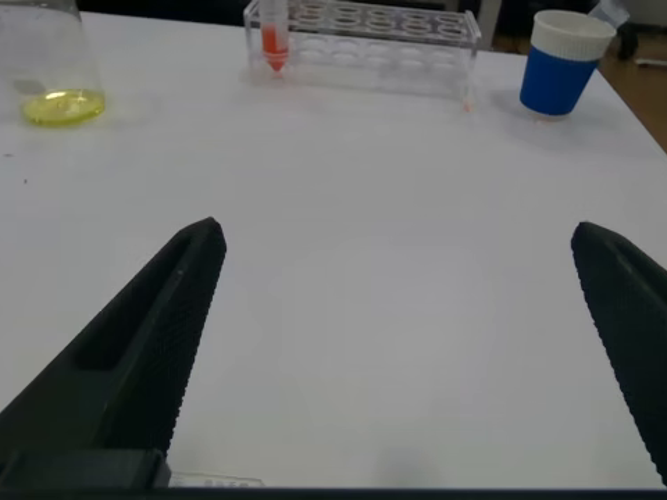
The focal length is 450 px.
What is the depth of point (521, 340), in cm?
27.2
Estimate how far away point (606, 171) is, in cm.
41.7
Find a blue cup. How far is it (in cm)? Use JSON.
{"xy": [570, 35], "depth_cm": 41.5}
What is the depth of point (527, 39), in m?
2.833
